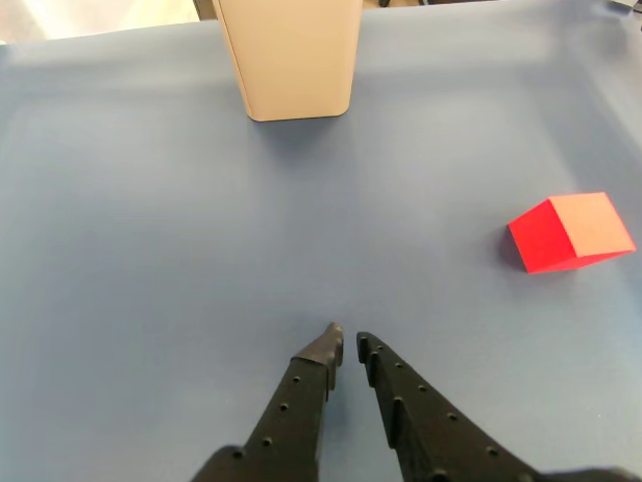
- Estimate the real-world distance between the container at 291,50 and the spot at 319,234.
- about 10.6 centimetres
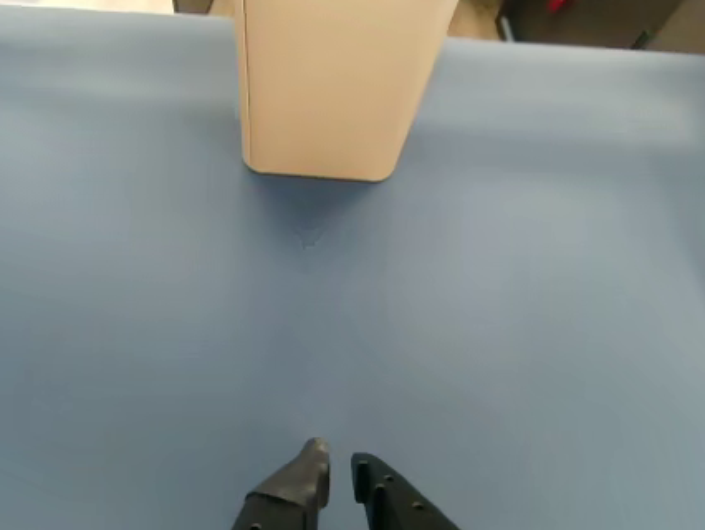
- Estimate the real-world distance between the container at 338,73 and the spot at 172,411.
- about 14.5 centimetres
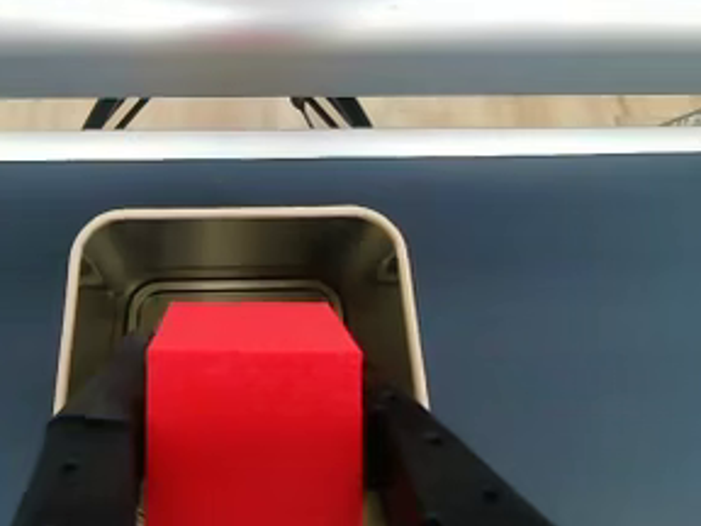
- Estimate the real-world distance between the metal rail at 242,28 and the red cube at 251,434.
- about 10.7 centimetres
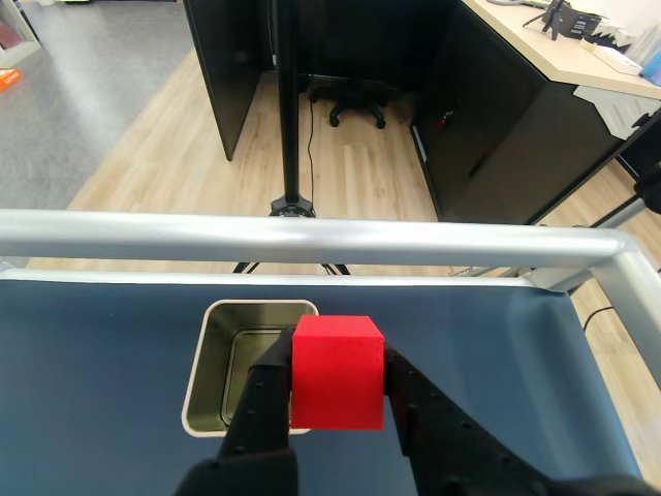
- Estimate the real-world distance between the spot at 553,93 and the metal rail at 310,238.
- about 119.5 centimetres
